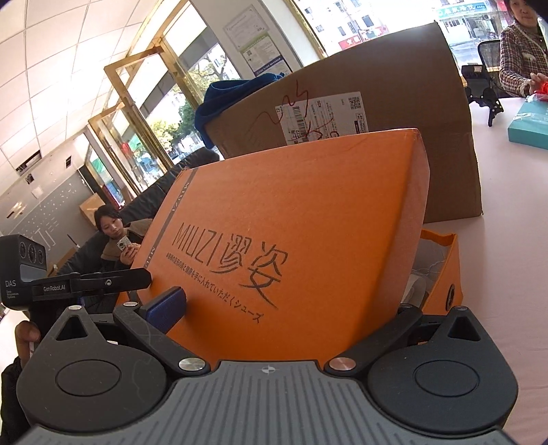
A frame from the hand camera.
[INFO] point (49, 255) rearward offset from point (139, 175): 27.7 inches
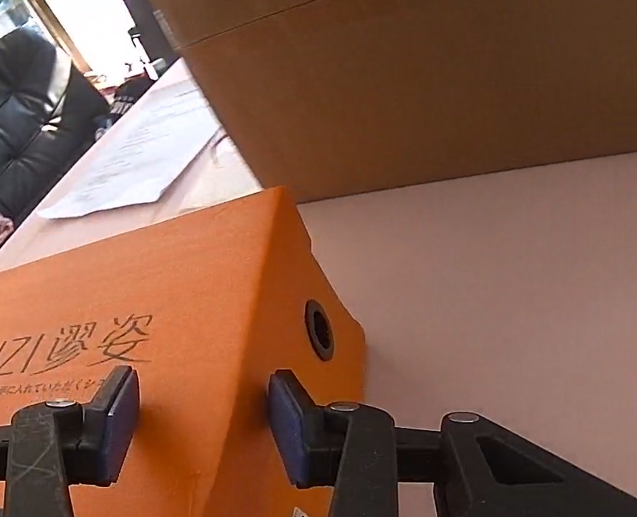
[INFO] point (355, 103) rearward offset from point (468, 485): 10.1 inches
